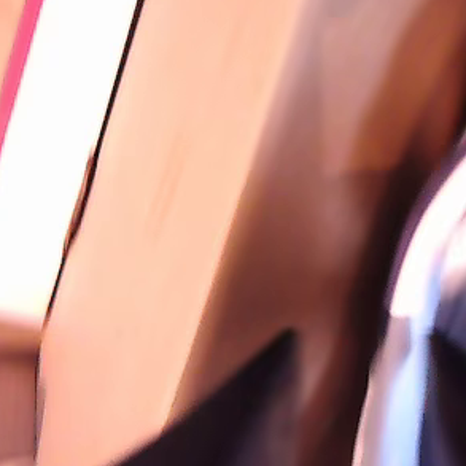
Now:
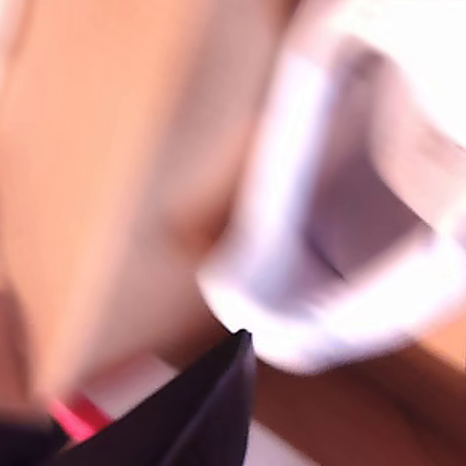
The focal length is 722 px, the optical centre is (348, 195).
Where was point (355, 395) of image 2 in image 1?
out of view
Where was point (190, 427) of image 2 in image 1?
on the gripper
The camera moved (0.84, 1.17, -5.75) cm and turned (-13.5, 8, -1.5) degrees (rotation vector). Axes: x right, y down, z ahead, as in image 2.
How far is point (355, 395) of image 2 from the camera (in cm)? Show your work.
In image 1: out of view, so can't triangulate
Estimated depth ≈ 27.4 cm
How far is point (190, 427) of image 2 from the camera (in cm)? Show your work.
In image 1: it moves with the camera, so can't triangulate
Estimated depth ≈ 9.4 cm
